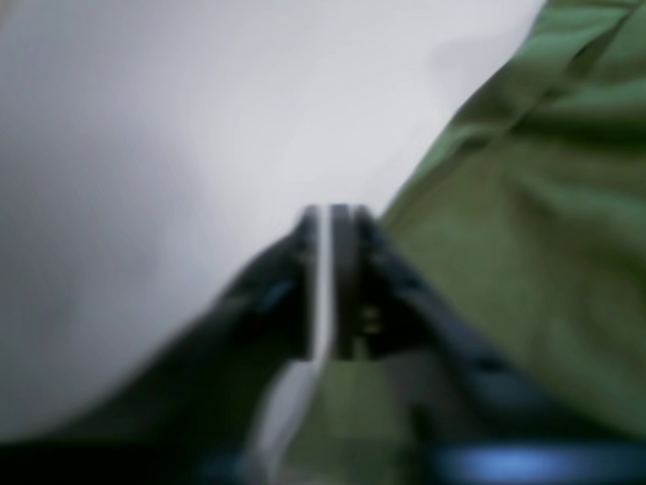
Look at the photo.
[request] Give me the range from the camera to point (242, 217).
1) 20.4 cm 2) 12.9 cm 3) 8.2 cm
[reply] 1)
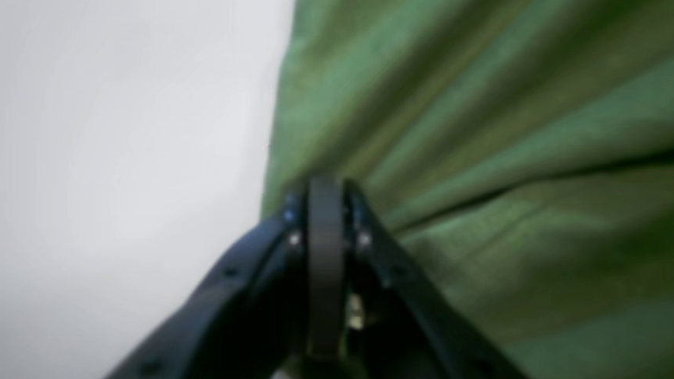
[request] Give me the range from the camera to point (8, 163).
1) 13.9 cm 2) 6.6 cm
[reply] 1)
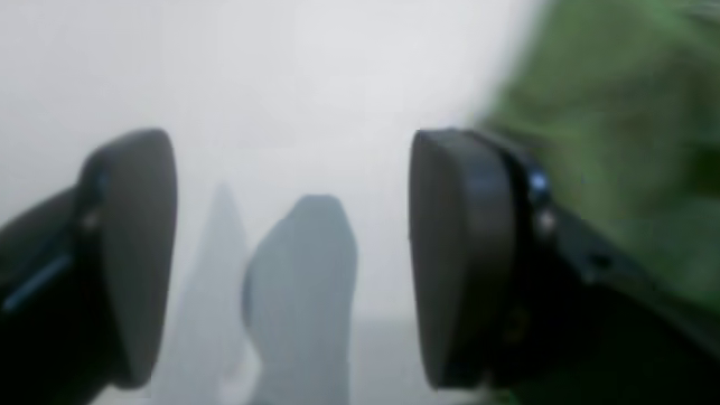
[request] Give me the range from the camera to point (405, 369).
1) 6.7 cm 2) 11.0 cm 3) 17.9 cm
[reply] 3)
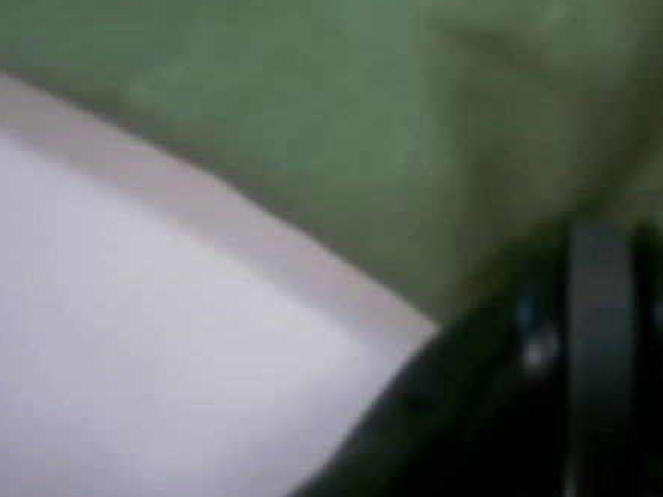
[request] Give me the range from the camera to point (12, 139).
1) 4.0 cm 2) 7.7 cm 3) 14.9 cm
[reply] 3)
